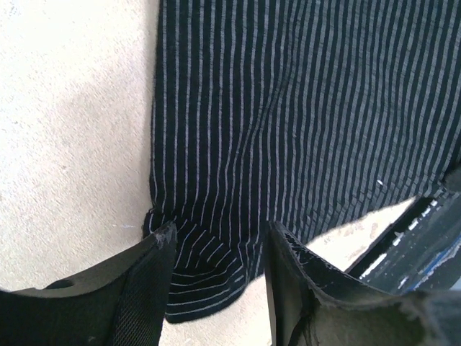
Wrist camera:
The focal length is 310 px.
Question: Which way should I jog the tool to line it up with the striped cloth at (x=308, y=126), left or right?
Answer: right

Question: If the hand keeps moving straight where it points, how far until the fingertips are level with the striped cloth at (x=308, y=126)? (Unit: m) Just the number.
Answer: 0.055

